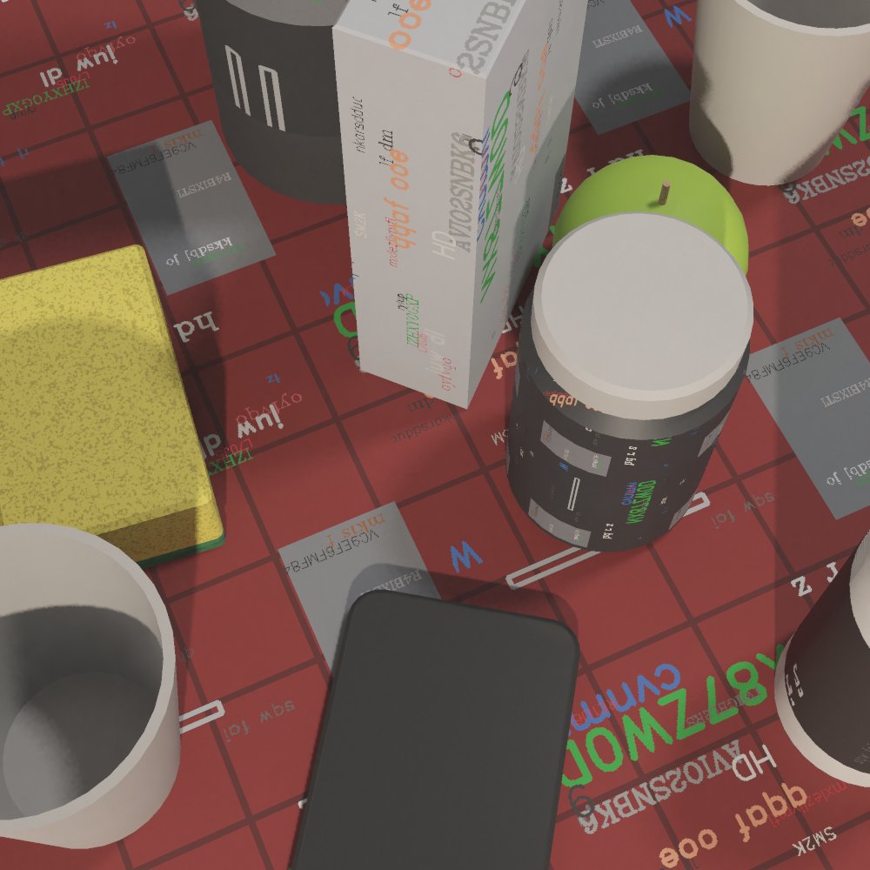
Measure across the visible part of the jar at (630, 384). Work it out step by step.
Actual size ≈ 6.2 cm
Opposite edges: (519, 338), (724, 423)
Apparent size = √((724 - 519)² + (423 - 338)²) = 222 px
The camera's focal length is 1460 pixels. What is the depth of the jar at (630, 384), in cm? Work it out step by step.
Depth = focal length × actual size / apparent size = 1460 × 6.2 / 222 = 40.8 cm
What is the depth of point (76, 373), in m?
0.461
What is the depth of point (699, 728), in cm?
45.2
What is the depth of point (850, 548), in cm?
47.8
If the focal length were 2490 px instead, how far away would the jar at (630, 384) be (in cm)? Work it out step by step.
Depth = focal length × actual size / apparent size = 2490 × 6.2 / 222 = 69.5 cm
